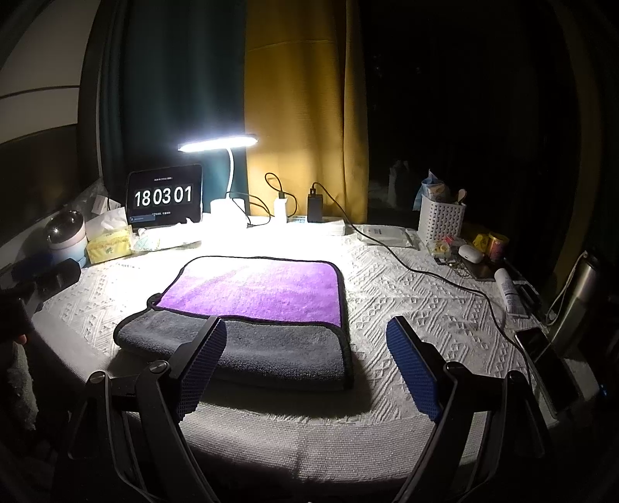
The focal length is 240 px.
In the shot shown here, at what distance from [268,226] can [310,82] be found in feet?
1.267

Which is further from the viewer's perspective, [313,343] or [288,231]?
[288,231]

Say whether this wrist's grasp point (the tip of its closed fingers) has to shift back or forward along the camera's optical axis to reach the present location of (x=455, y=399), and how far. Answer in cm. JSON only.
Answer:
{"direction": "back", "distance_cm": 7.4}

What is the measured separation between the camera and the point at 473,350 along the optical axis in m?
0.247

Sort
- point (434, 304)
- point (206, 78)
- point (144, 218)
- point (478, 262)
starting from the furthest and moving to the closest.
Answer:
point (144, 218)
point (206, 78)
point (478, 262)
point (434, 304)

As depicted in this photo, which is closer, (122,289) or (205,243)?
(122,289)

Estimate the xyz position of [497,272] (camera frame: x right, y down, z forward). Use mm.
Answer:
(390, 41, 372)

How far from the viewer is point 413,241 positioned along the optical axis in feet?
1.826

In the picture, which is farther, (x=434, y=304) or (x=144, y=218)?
(x=144, y=218)

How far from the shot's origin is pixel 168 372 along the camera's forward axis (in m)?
0.067

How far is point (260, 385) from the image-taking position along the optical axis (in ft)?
0.717

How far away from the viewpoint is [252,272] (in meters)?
0.425

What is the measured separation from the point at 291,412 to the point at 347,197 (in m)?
0.533

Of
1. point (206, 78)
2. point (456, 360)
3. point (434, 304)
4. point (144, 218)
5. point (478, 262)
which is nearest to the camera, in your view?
point (456, 360)

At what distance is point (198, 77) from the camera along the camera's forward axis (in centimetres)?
46.7

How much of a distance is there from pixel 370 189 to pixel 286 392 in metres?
0.546

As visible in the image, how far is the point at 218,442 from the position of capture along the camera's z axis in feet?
0.513

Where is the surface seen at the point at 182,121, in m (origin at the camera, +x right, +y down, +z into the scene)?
(-0.365, -0.384, 0.554)

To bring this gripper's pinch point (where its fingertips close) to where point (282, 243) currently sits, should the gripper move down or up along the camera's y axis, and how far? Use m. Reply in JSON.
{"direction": "up", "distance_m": 0.057}

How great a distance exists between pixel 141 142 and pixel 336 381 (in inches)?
32.30

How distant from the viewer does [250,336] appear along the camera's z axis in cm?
28.1

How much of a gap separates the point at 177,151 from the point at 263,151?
0.274 m

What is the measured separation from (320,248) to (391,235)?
0.176 m

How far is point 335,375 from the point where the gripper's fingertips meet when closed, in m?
0.126

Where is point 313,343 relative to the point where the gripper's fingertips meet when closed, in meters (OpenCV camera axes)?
(0.008, 0.071, 0.142)

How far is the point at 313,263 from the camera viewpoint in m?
0.460

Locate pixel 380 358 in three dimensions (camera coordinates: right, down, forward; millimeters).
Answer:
(89, 128, 258)
